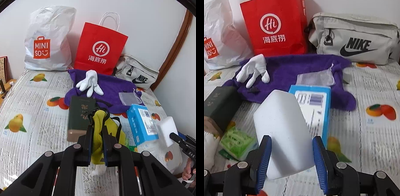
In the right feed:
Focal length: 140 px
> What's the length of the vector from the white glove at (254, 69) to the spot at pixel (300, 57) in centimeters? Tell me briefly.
17.0 centimetres or so.
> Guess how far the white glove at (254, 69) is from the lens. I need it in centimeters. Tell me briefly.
Somewhere near 42.1 centimetres.
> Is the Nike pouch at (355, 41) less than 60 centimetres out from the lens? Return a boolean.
true
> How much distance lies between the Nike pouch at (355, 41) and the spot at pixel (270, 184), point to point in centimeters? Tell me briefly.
Best guess: 48.6 centimetres.
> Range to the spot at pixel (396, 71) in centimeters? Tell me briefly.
Roughly 43.1 centimetres.
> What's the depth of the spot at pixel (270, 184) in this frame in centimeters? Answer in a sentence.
I'd estimate 19.6 centimetres.
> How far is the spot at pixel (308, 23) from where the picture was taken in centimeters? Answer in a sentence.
The spot at pixel (308, 23) sits about 52.9 centimetres away.
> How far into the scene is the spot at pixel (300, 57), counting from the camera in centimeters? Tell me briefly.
47.4 centimetres.
